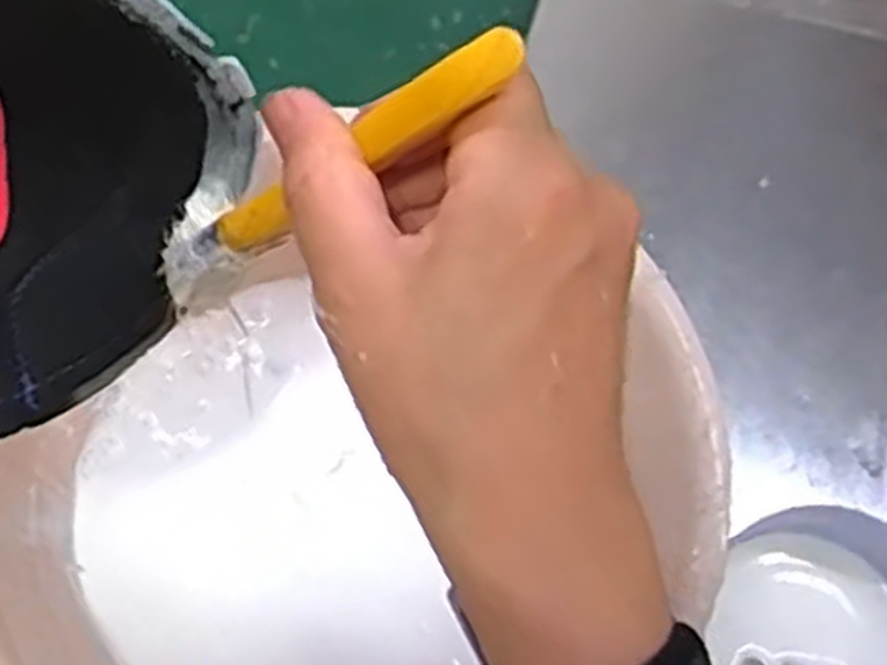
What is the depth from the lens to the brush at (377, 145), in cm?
28.9
